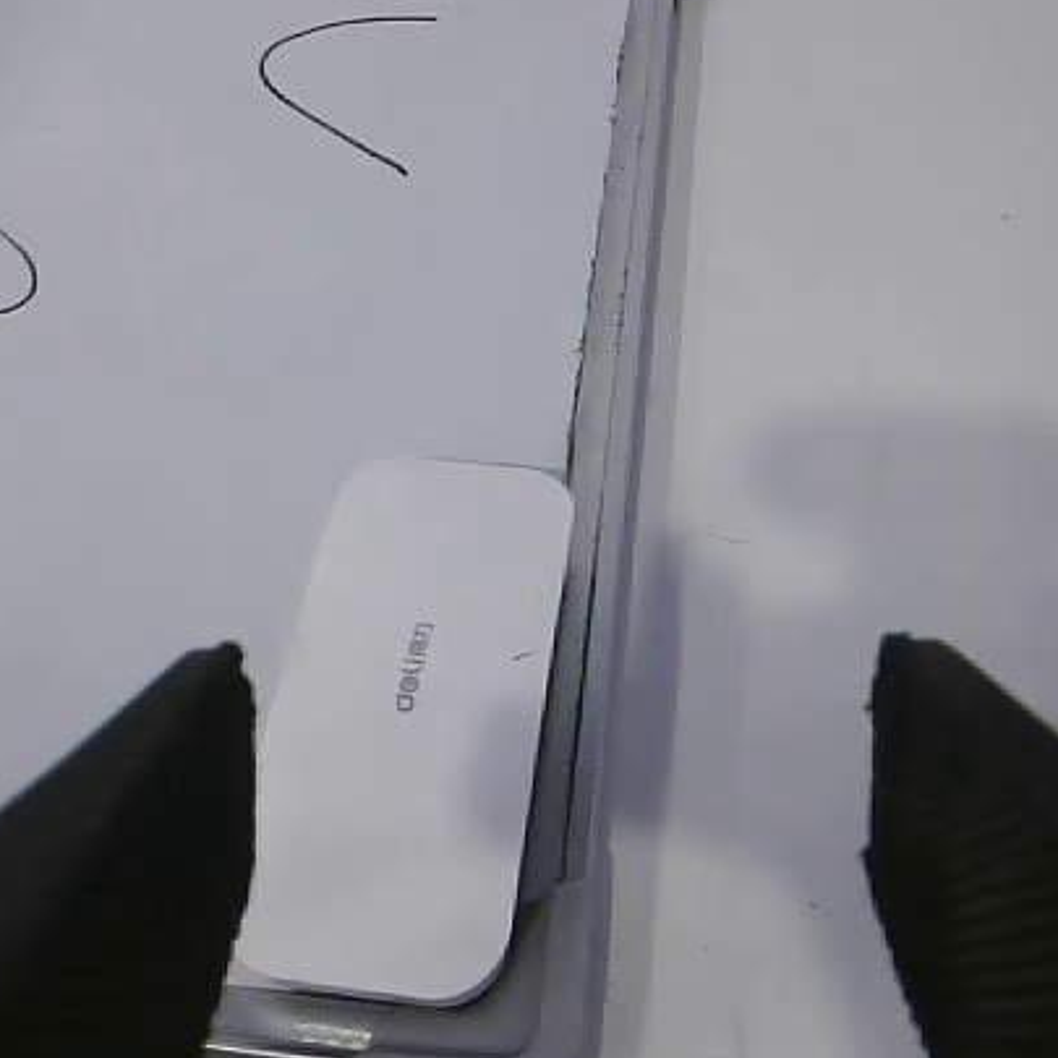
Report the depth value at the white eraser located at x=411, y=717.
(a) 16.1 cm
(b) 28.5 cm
b
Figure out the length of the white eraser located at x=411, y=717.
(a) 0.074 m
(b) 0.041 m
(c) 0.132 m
c
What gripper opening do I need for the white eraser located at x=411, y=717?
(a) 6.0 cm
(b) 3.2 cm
a
